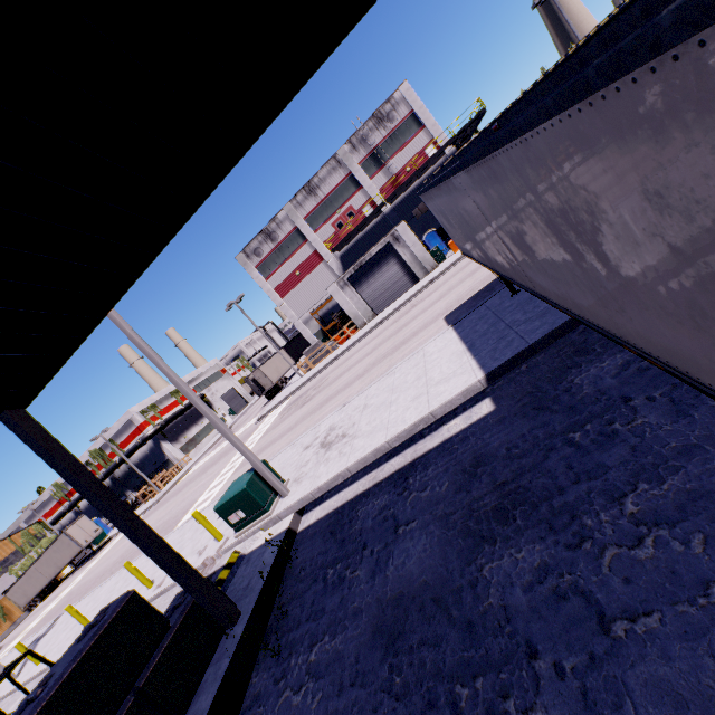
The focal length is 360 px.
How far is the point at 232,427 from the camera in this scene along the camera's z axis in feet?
167

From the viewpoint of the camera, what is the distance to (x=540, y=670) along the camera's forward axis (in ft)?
11.3

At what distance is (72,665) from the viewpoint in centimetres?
502

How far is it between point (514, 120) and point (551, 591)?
182 inches

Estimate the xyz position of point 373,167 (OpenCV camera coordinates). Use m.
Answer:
(1.66, -19.51, 36.62)

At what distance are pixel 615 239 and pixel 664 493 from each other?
3027 millimetres

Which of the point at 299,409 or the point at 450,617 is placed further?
the point at 299,409

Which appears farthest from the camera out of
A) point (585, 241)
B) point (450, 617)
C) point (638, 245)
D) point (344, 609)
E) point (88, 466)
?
point (88, 466)

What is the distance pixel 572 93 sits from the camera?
6.24 feet

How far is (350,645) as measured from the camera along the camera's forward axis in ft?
17.1

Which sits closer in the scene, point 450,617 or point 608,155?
point 608,155

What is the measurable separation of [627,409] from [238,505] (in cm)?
911

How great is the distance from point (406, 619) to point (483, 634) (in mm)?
1215

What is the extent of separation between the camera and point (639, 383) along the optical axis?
17.1ft

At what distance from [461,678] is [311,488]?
576 centimetres

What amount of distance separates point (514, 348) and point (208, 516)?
44.7 ft

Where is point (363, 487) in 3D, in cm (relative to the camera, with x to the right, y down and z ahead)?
(14, 305, 838)

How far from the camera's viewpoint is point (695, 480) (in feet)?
12.3

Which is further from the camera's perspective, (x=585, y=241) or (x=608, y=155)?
(x=585, y=241)

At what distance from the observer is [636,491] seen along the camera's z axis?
4.10m

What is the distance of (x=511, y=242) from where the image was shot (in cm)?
546

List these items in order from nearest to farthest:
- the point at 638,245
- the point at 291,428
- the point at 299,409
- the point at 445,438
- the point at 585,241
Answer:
1. the point at 638,245
2. the point at 585,241
3. the point at 445,438
4. the point at 291,428
5. the point at 299,409

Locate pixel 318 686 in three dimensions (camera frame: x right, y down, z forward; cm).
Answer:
(-54, 462, 502)
